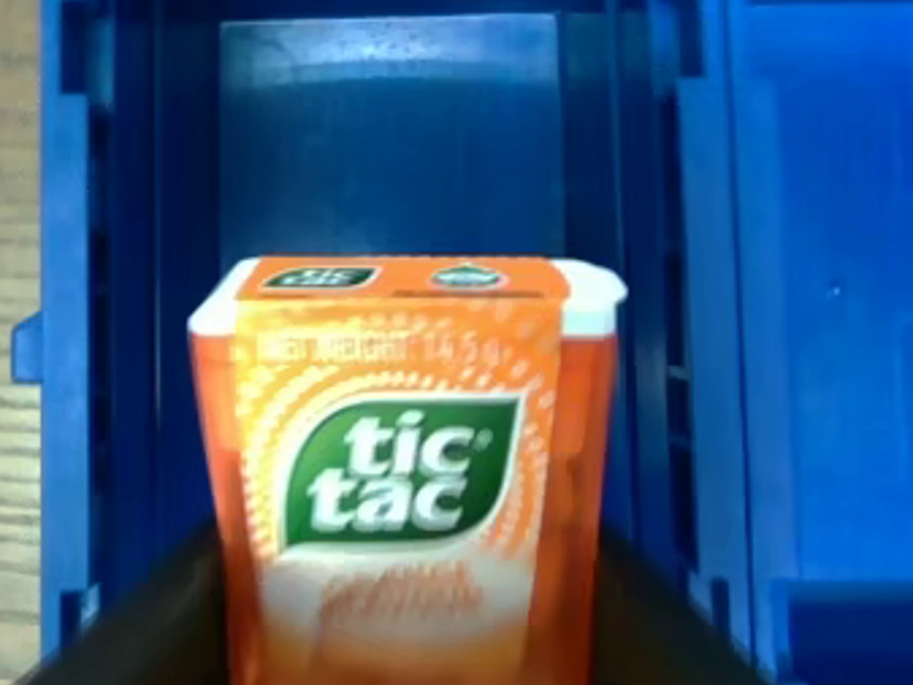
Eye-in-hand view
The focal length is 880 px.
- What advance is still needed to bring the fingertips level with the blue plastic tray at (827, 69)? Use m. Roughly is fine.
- In the pointing direction, the distance still to close between the jaws and the blue plastic tray at (827, 69) is 0.14 meters.
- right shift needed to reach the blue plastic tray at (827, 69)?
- Yes.
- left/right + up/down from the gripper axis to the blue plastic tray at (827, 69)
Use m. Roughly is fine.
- The alignment correction needed for the blue plastic tray at (827, 69) in the tool frame is 0.09 meters right and 0.02 meters up.
